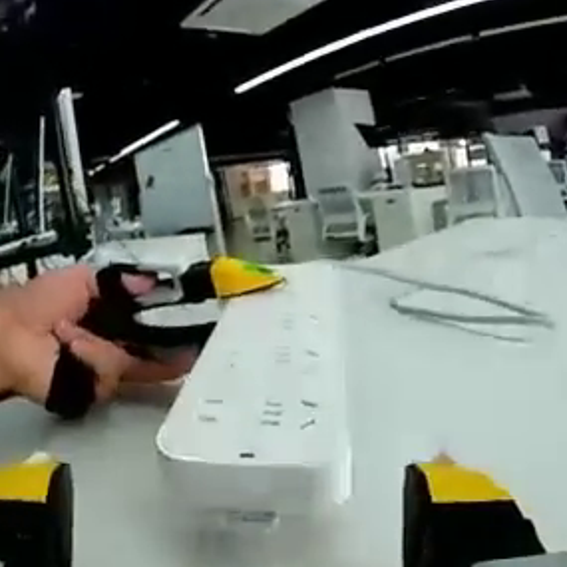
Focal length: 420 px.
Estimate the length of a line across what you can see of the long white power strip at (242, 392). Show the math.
Physical size ≈ 5.7 cm
Edges: (177, 396), (344, 388)
Apparent size = √((344 - 177)² + (396 - 388)²) = 167 px
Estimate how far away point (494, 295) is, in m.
0.390
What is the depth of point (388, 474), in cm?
17.3
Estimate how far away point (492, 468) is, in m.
0.154
